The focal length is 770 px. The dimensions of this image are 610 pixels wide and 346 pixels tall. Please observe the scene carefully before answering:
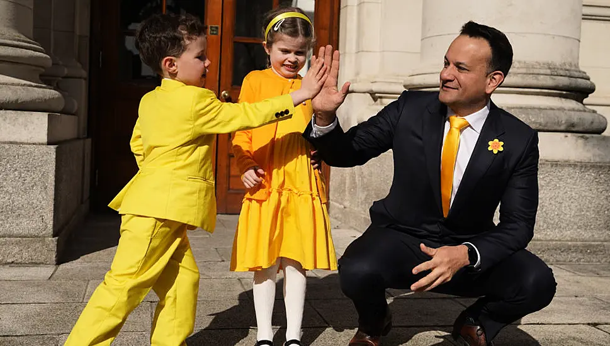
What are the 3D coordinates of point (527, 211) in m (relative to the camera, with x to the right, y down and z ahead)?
(1.00, 0.17, 3.43)

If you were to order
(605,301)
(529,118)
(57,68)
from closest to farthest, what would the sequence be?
1. (605,301)
2. (529,118)
3. (57,68)

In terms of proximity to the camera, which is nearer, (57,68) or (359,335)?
(359,335)

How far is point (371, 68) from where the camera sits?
25.9 feet

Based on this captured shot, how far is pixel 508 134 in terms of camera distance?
347cm

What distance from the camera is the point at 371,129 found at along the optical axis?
12.0 feet

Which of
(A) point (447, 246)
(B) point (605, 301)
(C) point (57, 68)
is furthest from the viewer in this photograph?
(C) point (57, 68)

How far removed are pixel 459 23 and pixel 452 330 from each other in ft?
10.2

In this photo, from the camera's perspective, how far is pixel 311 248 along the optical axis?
3.54 metres

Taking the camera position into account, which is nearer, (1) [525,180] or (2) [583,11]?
(1) [525,180]

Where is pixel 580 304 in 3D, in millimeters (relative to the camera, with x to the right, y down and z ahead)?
(1717, 817, 4766)

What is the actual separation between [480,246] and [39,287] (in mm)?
2811

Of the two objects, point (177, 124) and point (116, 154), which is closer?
point (177, 124)

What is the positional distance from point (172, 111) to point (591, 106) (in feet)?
19.0

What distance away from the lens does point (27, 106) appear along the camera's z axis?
534 cm

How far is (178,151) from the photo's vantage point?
10.5 feet

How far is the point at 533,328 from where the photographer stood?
4.17 metres

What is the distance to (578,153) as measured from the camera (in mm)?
6012

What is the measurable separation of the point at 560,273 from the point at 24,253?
384cm

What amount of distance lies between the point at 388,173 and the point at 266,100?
359cm

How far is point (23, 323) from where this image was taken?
12.8ft

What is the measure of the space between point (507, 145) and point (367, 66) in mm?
4595

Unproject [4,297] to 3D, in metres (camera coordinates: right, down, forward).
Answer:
(-1.74, 0.72, 4.44)
